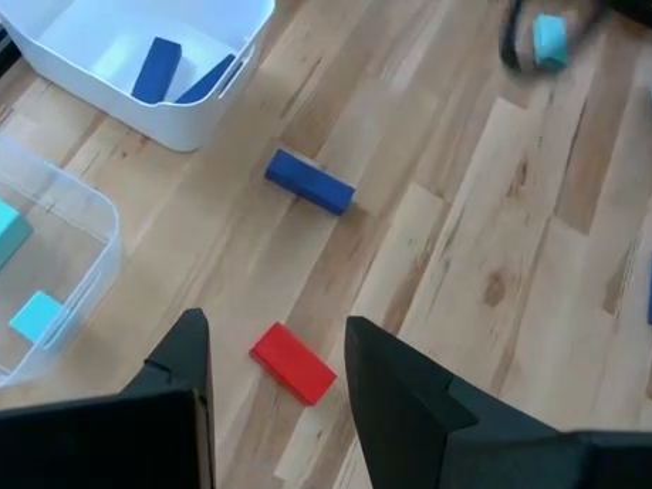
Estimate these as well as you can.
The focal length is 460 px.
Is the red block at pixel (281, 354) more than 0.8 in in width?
yes
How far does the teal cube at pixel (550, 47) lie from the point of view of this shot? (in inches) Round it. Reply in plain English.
Estimated at 19 in.
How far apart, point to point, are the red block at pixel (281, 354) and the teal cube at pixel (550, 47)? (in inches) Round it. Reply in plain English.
About 17 in, straight-line.
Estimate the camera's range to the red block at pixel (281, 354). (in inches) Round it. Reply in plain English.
Estimated at 13 in.
